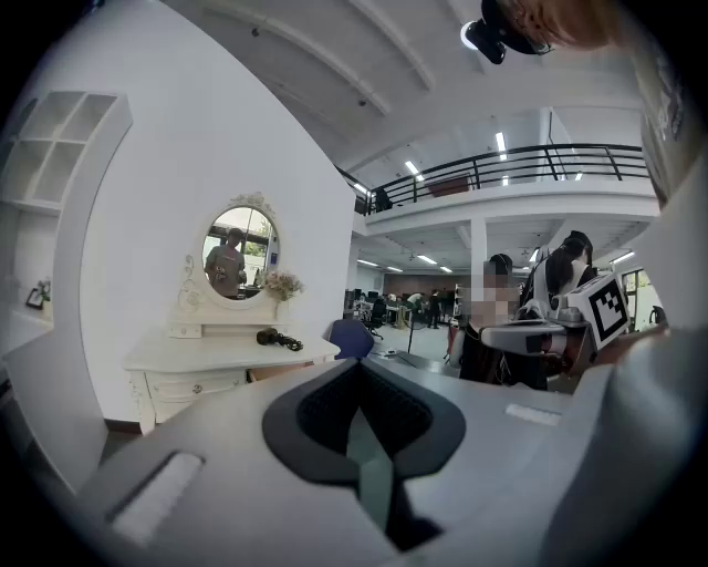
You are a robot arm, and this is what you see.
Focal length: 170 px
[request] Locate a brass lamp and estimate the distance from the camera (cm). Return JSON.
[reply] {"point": null, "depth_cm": null}
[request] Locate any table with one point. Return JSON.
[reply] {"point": [216, 357]}
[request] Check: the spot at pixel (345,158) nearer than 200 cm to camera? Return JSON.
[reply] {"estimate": false}
